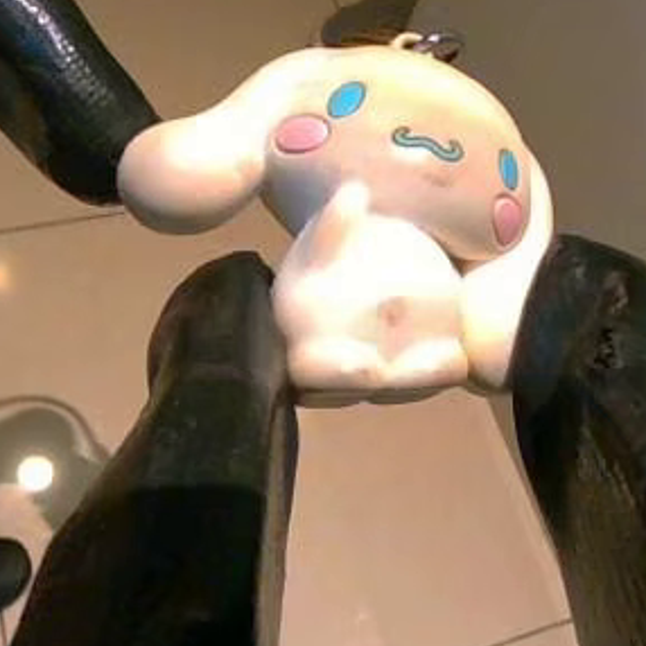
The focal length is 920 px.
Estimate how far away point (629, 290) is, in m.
0.081
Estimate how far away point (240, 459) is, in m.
0.065
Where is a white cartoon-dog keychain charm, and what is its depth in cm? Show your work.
Pixel: (378, 204)
Edges: (243, 81), (509, 361)
Apparent span = sqrt((509 - 243)^2 + (361 - 81)^2) = 386 px
Actual span ≈ 4.0 cm
Distance = focal length * actual span / apparent span = 920 * 4.0 / 386 = 9.5 cm
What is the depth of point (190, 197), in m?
0.096
